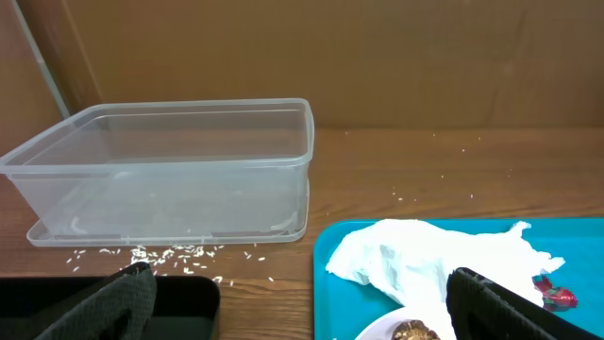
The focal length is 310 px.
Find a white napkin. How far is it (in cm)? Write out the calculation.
Position in the image: (399, 255)
Edges: (328, 263), (563, 263)
Size in the image = 563 - 328 = 235 px
Physical size ~ 20.8 cm
Depth = focal length * physical size / size in the image = 310 * 20.8 / 235 = 27.4 cm
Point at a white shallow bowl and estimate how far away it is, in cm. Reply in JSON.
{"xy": [432, 314], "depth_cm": 23.9}
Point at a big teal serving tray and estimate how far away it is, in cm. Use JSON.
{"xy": [351, 303], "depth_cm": 26.8}
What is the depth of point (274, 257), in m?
0.32
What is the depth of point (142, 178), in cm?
29.9
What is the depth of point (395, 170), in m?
0.47
